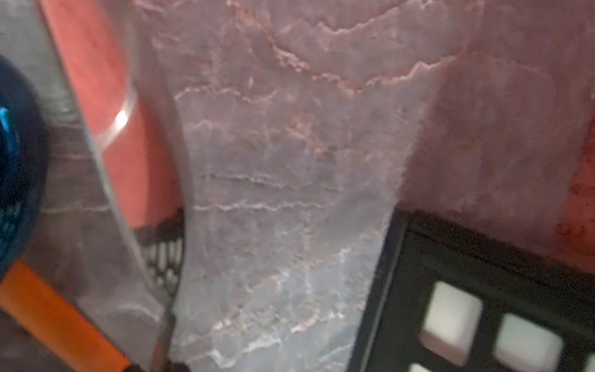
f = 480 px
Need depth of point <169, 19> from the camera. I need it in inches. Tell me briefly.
Point <169, 19> has a depth from the camera of 4.0 inches.
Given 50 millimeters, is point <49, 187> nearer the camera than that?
Nope.
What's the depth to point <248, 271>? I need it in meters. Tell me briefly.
Along the camera's viewing axis, point <248, 271> is 0.143 meters out.
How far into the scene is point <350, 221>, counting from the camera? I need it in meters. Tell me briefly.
Measured from the camera, point <350, 221> is 0.177 meters away.
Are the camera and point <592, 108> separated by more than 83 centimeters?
Nope.
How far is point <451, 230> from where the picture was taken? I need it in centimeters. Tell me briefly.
From the lens, point <451, 230> is about 18.7 centimeters away.
